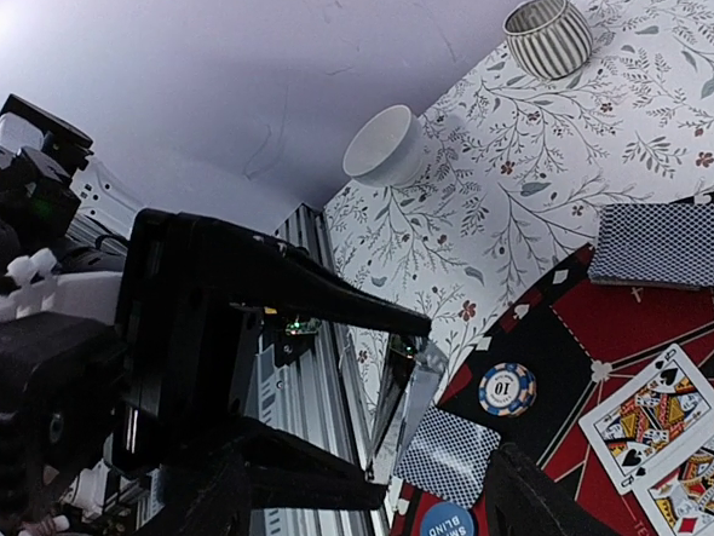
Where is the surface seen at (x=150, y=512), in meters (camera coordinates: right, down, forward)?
(-0.383, 0.456, 0.609)

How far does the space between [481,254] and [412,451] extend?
191 mm

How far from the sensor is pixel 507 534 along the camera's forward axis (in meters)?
0.081

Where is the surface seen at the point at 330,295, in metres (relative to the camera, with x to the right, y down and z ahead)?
(-0.008, 0.008, 0.124)

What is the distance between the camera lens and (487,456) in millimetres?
268

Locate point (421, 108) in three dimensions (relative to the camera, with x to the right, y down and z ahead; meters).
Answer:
(0.109, -0.269, 0.654)

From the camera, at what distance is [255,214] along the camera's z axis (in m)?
0.741

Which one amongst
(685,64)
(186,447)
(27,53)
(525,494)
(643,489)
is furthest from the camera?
(27,53)

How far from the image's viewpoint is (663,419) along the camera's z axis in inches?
7.63

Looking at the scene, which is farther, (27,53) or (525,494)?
(27,53)

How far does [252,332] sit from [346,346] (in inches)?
11.60

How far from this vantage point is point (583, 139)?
0.346 metres

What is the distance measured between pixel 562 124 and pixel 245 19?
0.461 meters

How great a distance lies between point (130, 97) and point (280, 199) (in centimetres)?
32.2

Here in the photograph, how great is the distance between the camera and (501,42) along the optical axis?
0.590 metres

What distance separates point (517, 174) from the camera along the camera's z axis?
39.3cm

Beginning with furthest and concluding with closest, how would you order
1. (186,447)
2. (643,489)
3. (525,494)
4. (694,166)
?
1. (694,166)
2. (643,489)
3. (186,447)
4. (525,494)

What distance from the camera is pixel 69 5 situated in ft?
1.435

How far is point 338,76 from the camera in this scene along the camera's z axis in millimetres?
602

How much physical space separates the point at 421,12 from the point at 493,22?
0.408ft

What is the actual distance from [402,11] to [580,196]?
0.417 m

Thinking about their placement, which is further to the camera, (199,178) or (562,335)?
(199,178)

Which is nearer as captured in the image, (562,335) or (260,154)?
(562,335)
